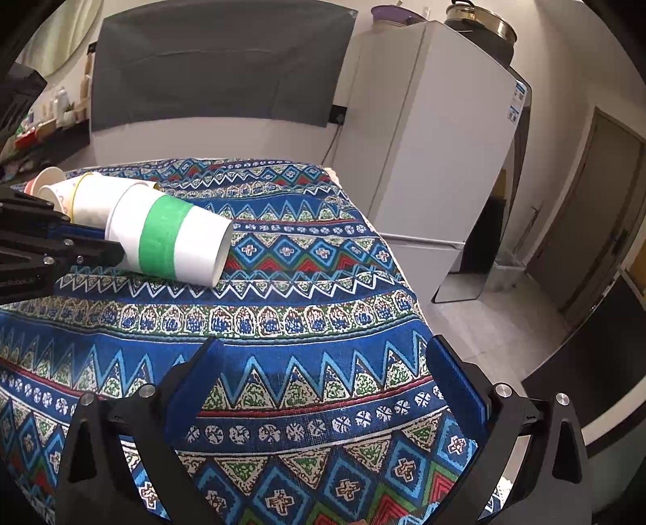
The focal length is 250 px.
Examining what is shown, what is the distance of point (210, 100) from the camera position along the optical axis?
30.03 inches

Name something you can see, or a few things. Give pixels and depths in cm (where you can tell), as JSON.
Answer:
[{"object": "closed interior door", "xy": [594, 210]}, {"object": "white fridge", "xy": [436, 153], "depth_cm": 61.5}, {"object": "patterned blue cloth", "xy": [306, 291], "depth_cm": 20.3}, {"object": "steel pot", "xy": [482, 24]}]

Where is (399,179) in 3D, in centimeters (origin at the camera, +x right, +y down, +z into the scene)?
(22.2, -25.5, 65.7)

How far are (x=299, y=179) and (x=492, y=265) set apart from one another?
65.07 inches

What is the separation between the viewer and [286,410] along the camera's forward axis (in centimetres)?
12.6

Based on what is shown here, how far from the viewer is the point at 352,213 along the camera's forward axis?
330 millimetres

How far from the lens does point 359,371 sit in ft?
0.508

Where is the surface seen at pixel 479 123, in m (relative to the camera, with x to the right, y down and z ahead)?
(0.486, -0.451, 0.557)

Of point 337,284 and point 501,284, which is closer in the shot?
point 337,284

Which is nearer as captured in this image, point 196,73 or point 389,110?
point 389,110

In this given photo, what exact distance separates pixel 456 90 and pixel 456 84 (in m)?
0.019

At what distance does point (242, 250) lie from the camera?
22.7 centimetres

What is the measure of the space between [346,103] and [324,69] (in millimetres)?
189

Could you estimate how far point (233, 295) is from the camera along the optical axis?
18.2 centimetres

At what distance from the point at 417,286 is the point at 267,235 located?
0.908 metres

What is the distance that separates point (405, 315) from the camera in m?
0.187

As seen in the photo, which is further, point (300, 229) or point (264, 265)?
point (300, 229)

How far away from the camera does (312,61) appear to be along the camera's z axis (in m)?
0.747
